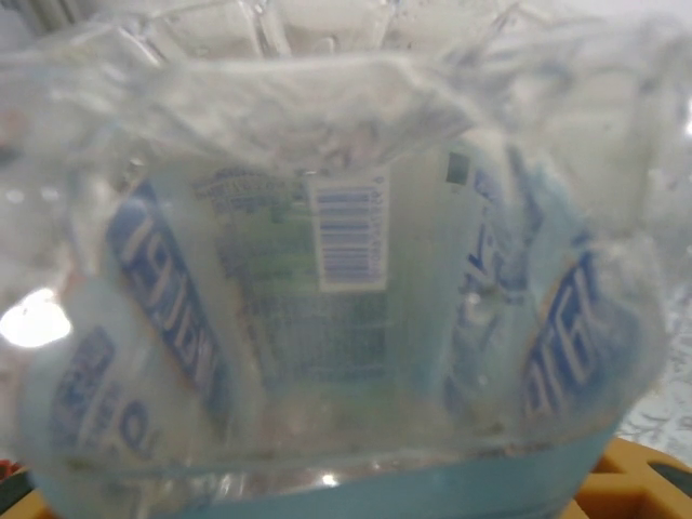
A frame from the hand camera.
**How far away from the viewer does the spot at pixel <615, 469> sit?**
Looks like 2.4 inches.

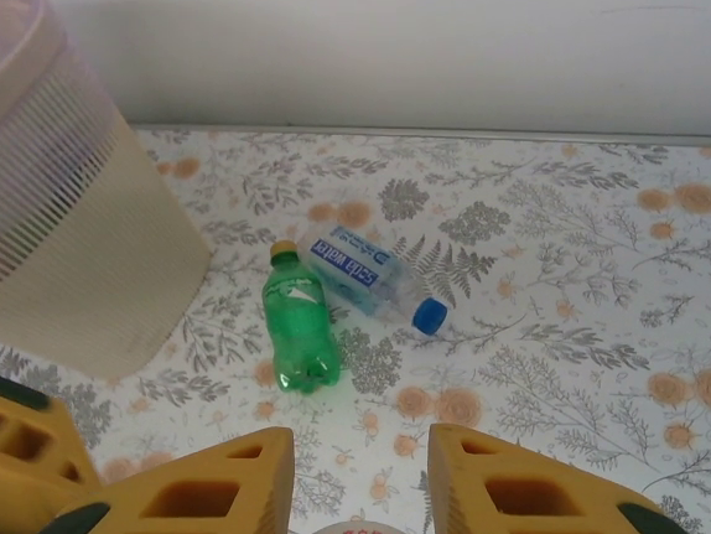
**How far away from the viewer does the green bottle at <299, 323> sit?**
Looks like 17.6 inches.

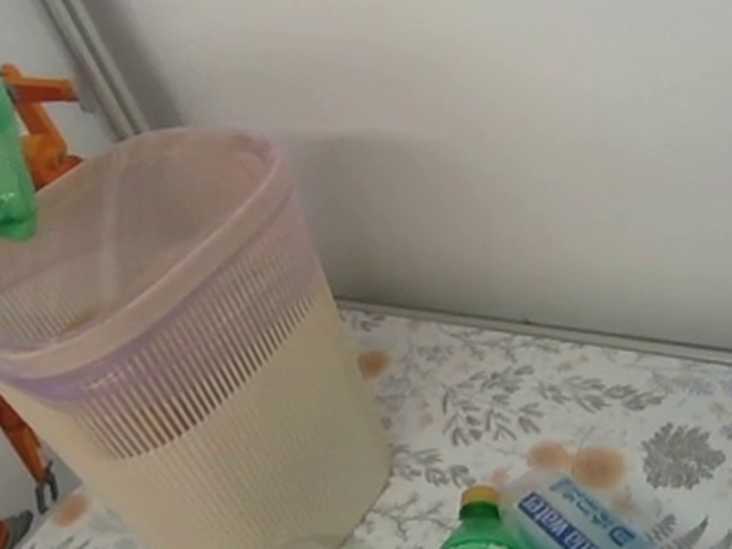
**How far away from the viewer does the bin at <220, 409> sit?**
Looks like 22.2 inches.

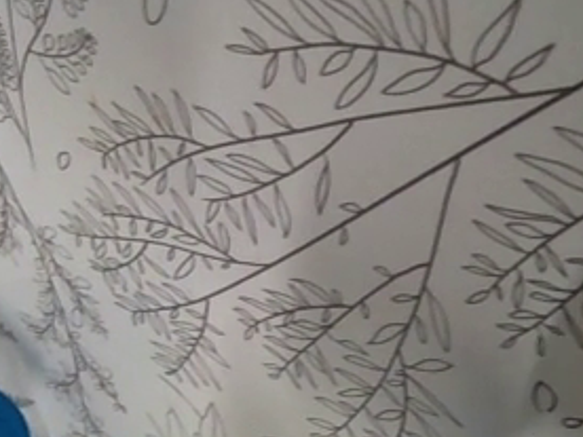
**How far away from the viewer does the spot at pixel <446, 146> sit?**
Looks like 3.4 inches.

